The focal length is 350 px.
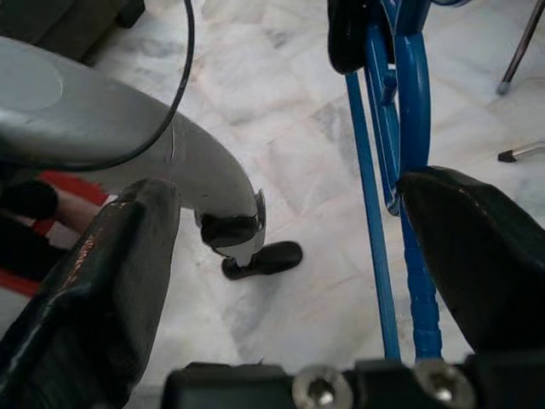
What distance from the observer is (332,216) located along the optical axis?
839 millimetres

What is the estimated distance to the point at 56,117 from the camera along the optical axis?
0.737ft

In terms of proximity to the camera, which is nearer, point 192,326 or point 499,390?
point 499,390

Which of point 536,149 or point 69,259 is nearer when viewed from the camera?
point 69,259

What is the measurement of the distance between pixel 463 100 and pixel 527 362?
1.043 meters

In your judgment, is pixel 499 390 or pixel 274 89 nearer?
pixel 499 390

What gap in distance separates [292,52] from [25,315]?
3.790ft

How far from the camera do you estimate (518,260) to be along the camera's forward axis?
6.1cm

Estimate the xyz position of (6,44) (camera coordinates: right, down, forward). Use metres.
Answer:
(-0.170, -0.100, 0.219)

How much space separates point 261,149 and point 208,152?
61.7cm

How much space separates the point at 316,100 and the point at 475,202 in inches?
38.56

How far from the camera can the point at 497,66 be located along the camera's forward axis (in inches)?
37.90

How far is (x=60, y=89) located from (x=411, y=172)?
0.766 ft

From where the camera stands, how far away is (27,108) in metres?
0.214

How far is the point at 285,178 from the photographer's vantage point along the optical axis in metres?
0.905

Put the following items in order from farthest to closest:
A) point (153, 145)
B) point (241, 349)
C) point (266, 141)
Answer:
point (266, 141) → point (241, 349) → point (153, 145)

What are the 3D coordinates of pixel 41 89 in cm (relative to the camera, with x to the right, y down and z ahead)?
(-15.0, -7.2, 22.1)

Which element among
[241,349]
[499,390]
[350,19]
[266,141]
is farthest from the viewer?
[266,141]

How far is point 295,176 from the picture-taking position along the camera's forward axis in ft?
2.965

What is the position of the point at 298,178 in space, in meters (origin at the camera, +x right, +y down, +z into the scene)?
(0.070, -0.057, 0.900)

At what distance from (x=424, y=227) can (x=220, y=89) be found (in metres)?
1.063

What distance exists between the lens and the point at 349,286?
0.759m

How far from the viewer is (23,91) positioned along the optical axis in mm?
214
